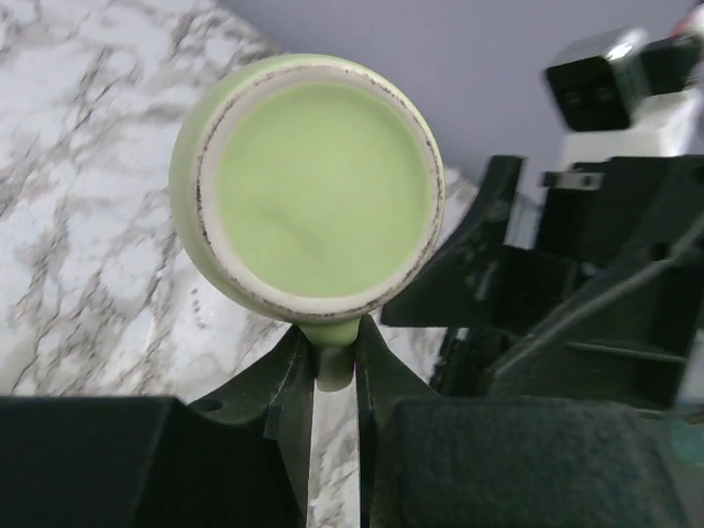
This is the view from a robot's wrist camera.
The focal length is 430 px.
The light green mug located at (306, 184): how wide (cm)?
Approximately 6.1 centimeters
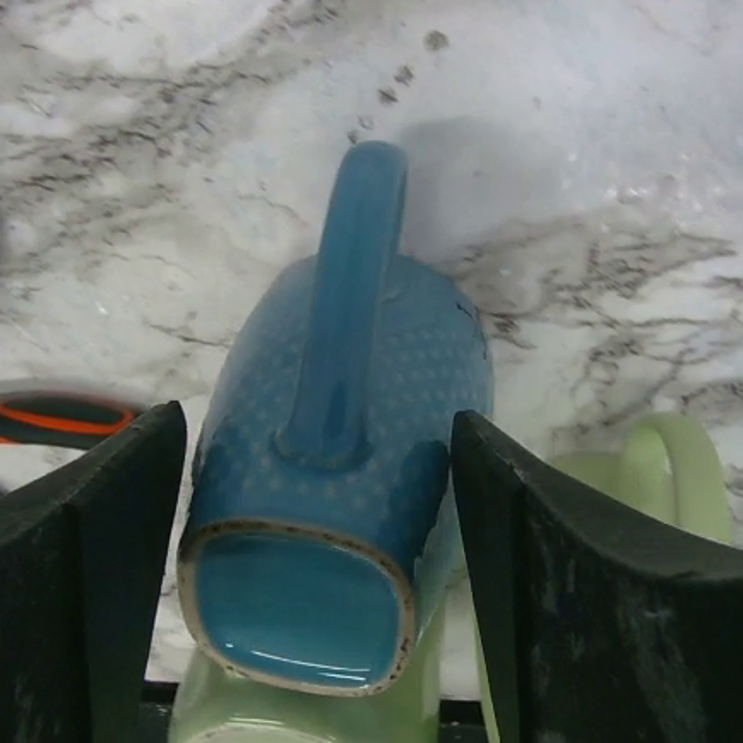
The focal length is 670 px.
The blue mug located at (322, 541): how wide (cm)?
Approximately 5.3 centimeters
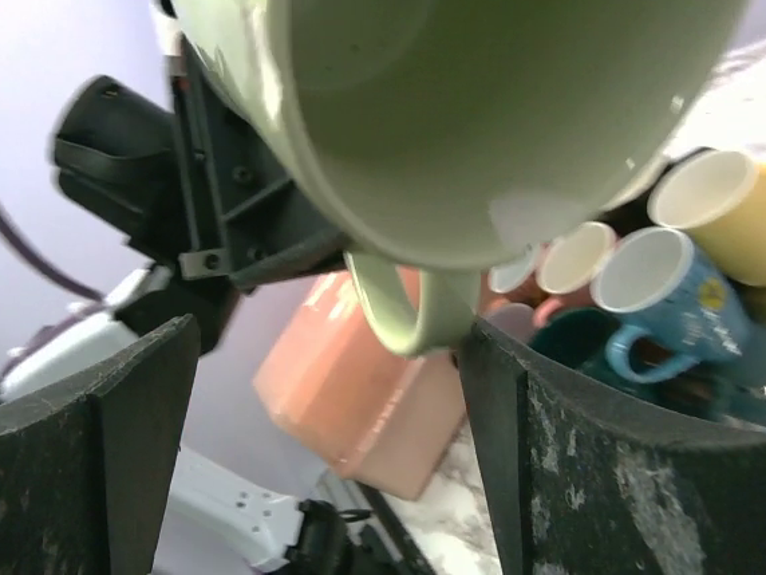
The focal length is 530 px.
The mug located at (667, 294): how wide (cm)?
Approximately 8.5 centimeters
